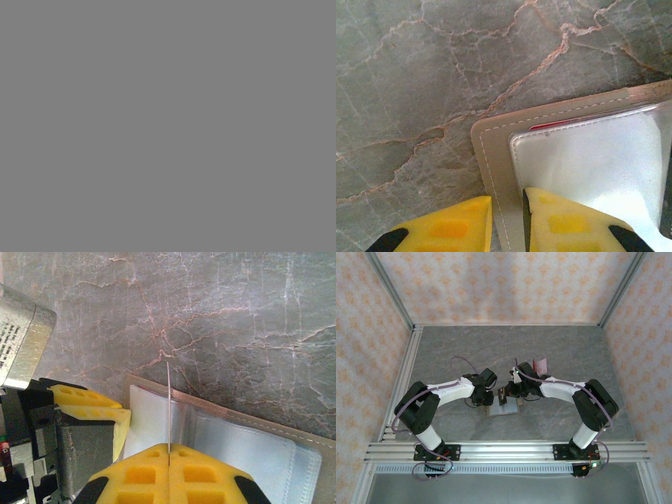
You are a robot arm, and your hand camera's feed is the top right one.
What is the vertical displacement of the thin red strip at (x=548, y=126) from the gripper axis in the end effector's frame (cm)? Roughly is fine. Approximately 3 cm up.
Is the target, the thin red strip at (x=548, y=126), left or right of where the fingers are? Should be right.
